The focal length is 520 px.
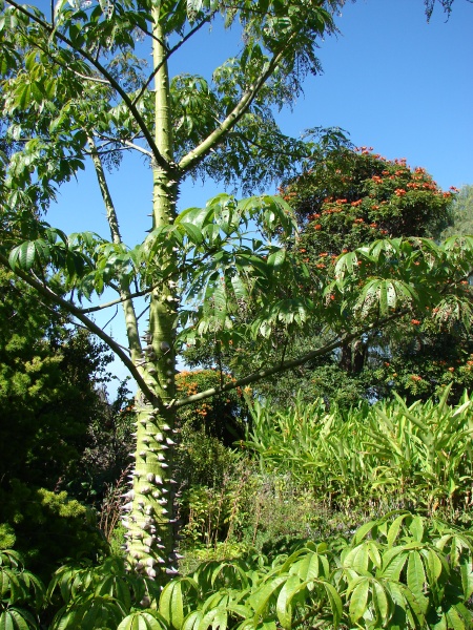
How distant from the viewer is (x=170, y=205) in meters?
2.48

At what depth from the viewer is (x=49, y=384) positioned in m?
4.19

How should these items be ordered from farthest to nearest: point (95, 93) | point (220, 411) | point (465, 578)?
1. point (220, 411)
2. point (95, 93)
3. point (465, 578)

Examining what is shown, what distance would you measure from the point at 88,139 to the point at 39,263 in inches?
61.2

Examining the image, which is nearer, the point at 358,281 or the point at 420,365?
the point at 358,281

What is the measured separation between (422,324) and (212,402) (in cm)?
353

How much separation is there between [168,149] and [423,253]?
132cm

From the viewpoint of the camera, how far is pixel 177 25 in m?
2.11

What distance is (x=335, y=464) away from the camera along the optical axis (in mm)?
5477

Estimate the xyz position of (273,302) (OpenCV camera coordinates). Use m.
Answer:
(0.13, -0.04, 1.79)

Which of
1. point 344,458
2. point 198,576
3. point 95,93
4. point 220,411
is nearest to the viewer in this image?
point 198,576

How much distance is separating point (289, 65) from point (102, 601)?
246 cm

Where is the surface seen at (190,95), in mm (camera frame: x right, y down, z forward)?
(-265, -1278, 2994)

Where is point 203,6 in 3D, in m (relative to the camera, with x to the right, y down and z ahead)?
(-0.13, -1.17, 1.96)

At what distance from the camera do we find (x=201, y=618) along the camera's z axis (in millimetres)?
1463

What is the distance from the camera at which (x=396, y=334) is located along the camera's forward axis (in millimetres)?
2207

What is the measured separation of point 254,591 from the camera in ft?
4.99

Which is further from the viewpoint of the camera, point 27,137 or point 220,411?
point 220,411

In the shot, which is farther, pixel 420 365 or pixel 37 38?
pixel 420 365

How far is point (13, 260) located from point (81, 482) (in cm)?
467

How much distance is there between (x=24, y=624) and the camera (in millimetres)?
1410

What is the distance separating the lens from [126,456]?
6184mm

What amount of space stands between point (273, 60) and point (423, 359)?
8.40 metres
